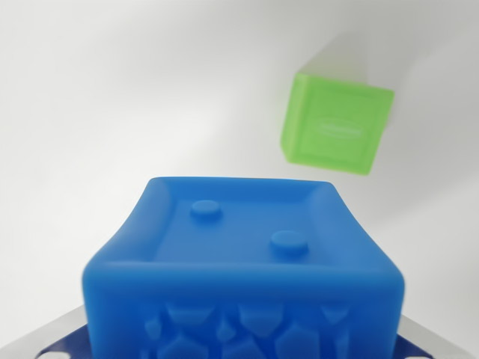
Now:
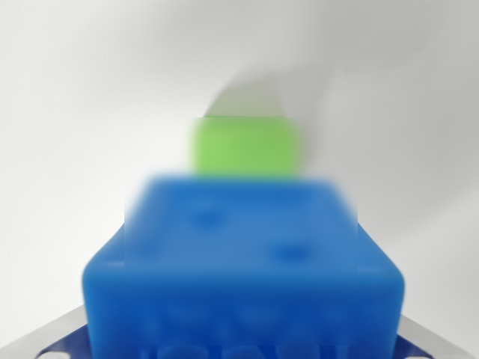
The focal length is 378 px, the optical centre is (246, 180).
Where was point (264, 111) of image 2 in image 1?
[349, 76]
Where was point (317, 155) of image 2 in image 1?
[387, 122]
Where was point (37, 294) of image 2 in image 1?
[110, 212]
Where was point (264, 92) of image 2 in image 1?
[353, 59]
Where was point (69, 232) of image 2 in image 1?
[153, 159]
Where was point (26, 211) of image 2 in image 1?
[119, 133]
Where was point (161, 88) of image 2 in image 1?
[264, 41]
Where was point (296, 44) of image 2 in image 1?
[389, 21]
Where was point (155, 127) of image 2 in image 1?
[251, 75]
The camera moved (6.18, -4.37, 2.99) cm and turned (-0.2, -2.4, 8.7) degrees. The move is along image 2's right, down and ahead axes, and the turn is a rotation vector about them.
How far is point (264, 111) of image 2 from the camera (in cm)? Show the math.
In image 1: (349, 76)
Lens distortion: small
With the camera's turn undone = (349, 76) rotated by (0.2, 2.4, -8.7) degrees = (349, 58)
Shift in x = 349 - 264 = 85 px
Pixels from centre = 349 - 246 = 103 px
Depth = (focal length · move right - pixels from centre · move ahead) / shift = (378 · 6.18 - 103 · 2.99) / 85 = (2336.04 - 307.97) / 85 = 2028.07 / 85 = 23.9 cm
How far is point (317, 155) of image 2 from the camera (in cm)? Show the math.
In image 1: (387, 122)
Lens distortion: small
With the camera's turn undone = (387, 122) rotated by (0.2, 2.4, -8.7) degrees = (395, 97)
Shift in x = 395 - 317 = 78 px
Pixels from centre = 395 - 246 = 149 px
Depth = (focal length · move right - pixels from centre · move ahead) / shift = (378 · 6.18 - 149 · 2.99) / 78 = (2336.04 - 445.51) / 78 = 1890.53 / 78 = 24.2 cm
